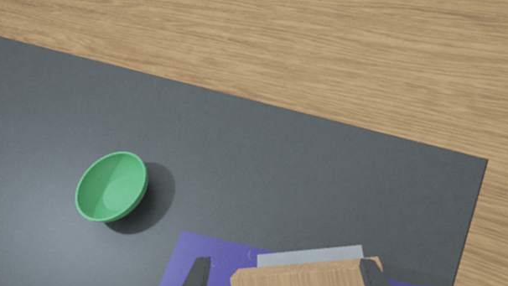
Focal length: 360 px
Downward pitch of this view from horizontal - 53 deg
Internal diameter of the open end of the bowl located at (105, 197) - 3.9 inches
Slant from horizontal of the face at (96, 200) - 30 deg
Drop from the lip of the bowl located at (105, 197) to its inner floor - 1.0 inches
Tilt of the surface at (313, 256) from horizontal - 0 deg
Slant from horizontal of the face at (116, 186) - 0 deg
